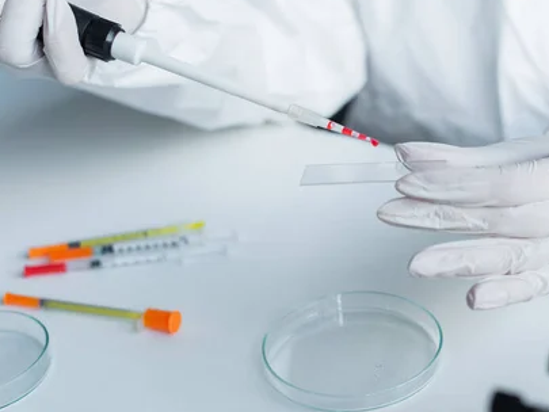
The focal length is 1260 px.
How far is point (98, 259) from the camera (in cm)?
74.9
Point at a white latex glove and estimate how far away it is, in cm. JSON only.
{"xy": [511, 213], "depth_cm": 68.6}
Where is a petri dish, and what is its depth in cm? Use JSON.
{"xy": [353, 351], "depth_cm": 68.8}
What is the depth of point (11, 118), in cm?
92.9
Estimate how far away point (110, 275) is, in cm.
73.9
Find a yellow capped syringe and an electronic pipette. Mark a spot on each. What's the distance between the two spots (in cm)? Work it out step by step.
Yellow capped syringe: at (121, 313), depth ≈ 70.3 cm
Electronic pipette: at (148, 53), depth ≈ 71.9 cm
Offset in the image plane ≈ 14.7 cm
Depth offset = 71.9 − 70.3 = 1.6 cm
Distance = √(offset in the image plane² + depth offset²) = √(14.7² + 1.6²) = 14.8 cm
